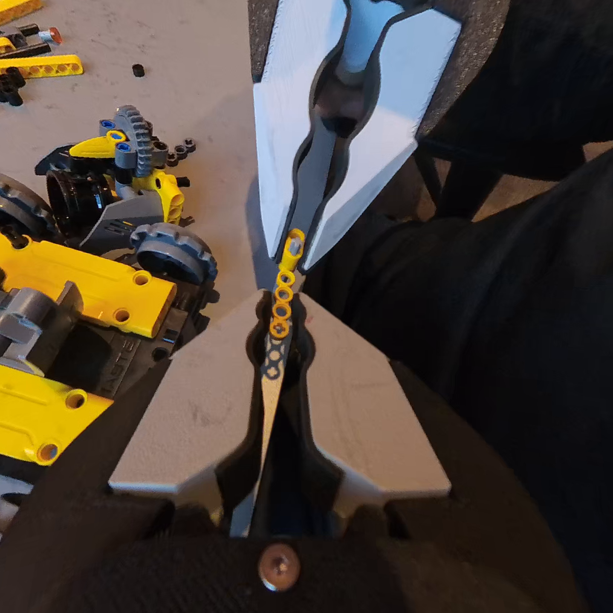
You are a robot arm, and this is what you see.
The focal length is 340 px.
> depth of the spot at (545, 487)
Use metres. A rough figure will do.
0.12 m
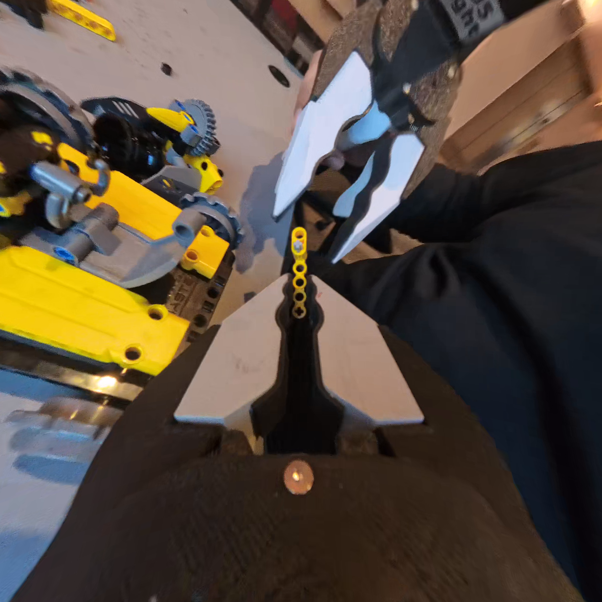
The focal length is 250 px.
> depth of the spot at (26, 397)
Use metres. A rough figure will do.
0.09 m
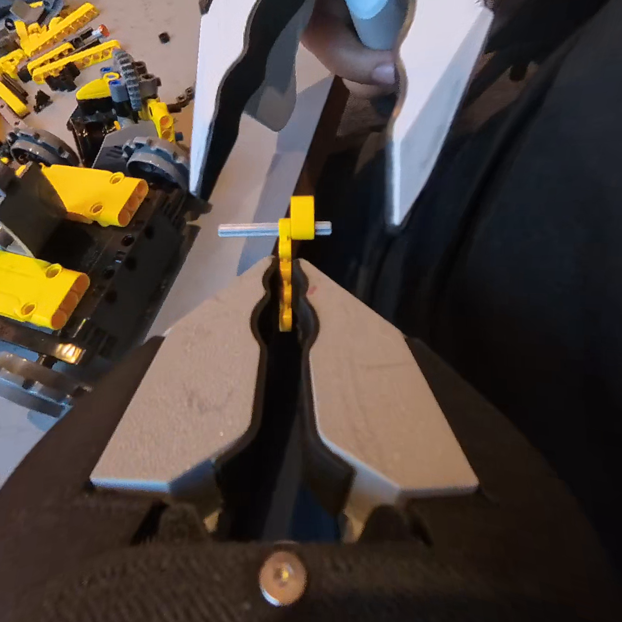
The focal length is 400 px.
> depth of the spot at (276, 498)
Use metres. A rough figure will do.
0.14 m
